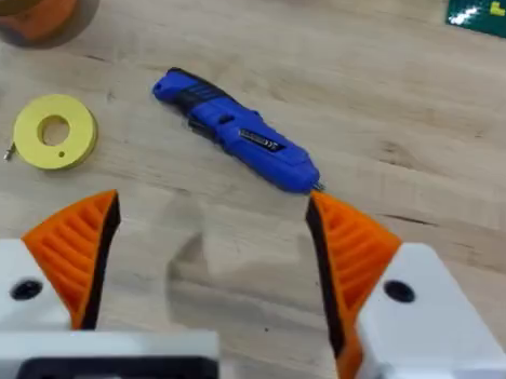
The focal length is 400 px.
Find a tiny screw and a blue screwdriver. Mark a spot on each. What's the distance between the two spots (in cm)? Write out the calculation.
Tiny screw: at (10, 152), depth ~ 45.5 cm
Blue screwdriver: at (236, 132), depth ~ 41.9 cm
Gap in the image plane ~ 25.8 cm
Depth gap = 45.5 - 41.9 = 3.6 cm
Straight-line distance = sqrt(gap in the image plane**2 + depth gap**2) = sqrt(25.8**2 + 3.6**2) = 26.0 cm
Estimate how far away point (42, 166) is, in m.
0.437
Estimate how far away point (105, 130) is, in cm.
46.1
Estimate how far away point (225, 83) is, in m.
0.474
